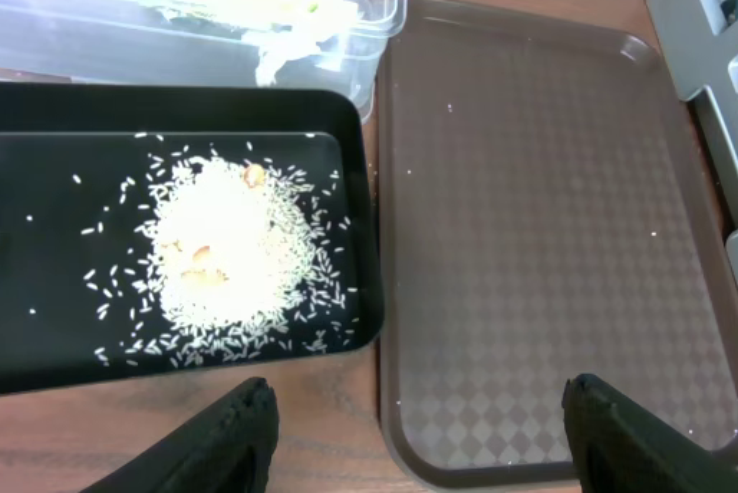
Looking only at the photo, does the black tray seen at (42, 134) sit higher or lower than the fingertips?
higher
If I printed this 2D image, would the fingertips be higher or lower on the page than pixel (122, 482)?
higher
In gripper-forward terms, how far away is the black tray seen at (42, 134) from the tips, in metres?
about 0.238 m
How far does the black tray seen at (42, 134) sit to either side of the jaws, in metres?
0.253 m to the left
